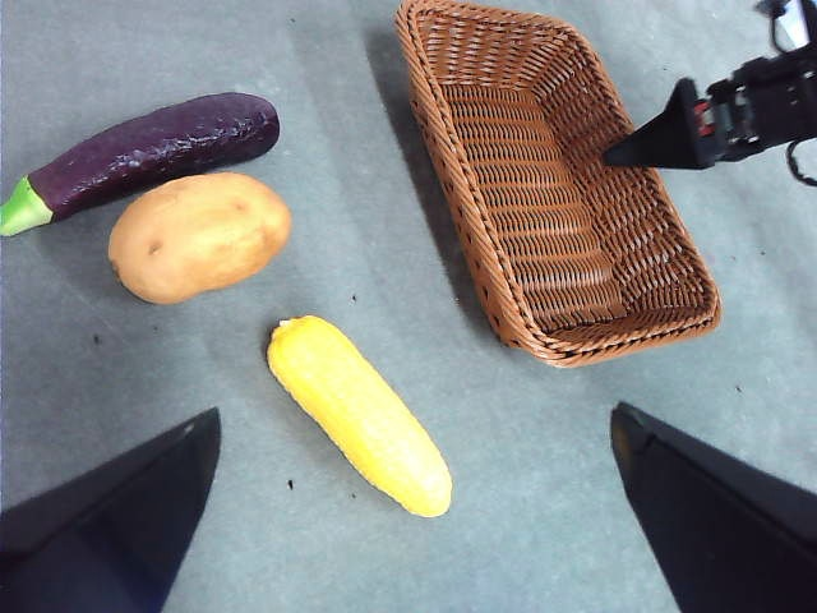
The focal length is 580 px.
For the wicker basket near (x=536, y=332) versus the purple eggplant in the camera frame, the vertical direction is down.
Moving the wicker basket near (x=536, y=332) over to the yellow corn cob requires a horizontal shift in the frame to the left.
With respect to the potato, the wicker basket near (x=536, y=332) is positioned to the right in the frame.
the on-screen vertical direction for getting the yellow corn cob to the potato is up
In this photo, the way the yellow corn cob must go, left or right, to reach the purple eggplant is left.
